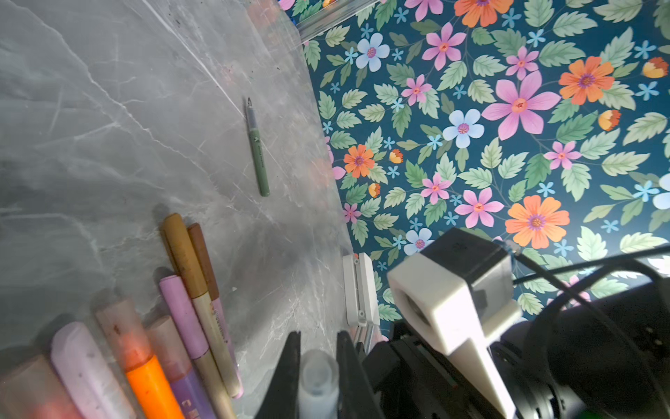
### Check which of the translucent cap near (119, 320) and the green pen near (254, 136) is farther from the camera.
green pen

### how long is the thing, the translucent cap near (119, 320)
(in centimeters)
3.7

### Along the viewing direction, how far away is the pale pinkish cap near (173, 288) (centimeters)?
15.8

